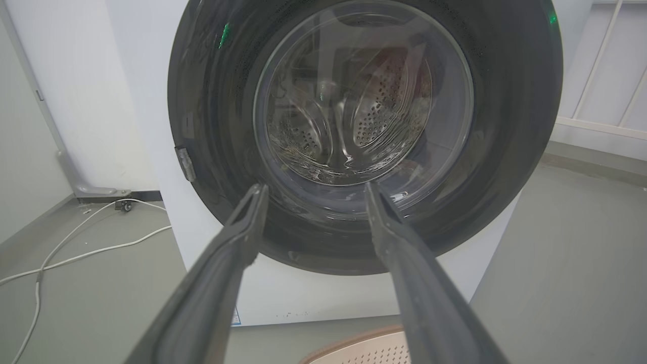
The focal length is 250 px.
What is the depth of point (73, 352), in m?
0.515
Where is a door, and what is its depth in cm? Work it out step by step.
Location: (505, 126)
Endpoints: (173, 137), (549, 137)
Span in pixels = 549 - 173 = 376 px
Physical span ≈ 49.2 cm
Distance = focal length × physical span / span in pixels = 250 × 49.2 / 376 = 32.7 cm
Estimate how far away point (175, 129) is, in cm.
31.0
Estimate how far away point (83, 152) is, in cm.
92.1
